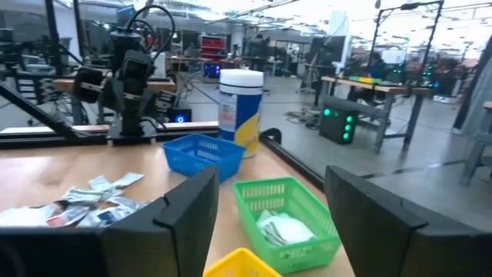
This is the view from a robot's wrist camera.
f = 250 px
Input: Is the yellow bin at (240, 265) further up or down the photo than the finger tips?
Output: Down.
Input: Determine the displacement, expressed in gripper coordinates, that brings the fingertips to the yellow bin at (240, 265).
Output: Left 1.7 cm, down 16.0 cm and forward 10.3 cm.
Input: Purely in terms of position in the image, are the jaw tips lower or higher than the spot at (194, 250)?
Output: Higher.
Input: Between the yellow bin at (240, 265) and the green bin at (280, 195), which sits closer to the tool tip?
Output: The yellow bin.
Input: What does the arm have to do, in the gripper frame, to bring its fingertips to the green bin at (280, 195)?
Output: Right 4.8 cm, down 18.6 cm and forward 27.3 cm.
